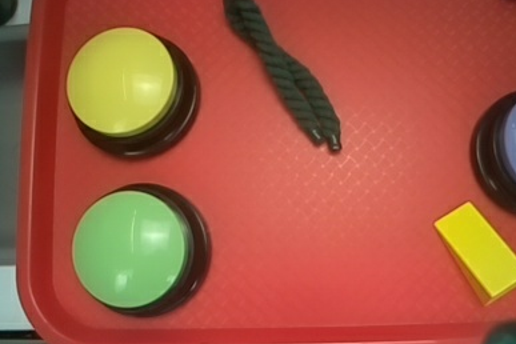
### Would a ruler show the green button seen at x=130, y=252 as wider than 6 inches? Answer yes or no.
No

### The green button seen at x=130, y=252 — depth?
It's 10.1 inches away.

